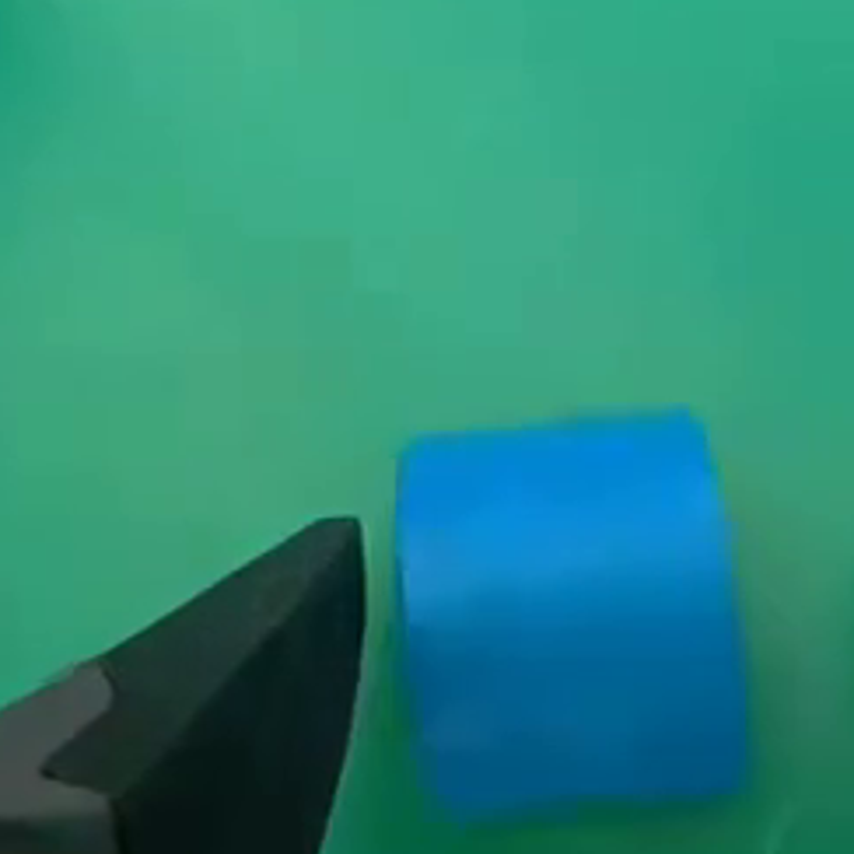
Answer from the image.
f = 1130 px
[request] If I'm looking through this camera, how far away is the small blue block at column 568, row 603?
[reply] 10.2 centimeters
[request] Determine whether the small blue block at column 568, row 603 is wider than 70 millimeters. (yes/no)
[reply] no
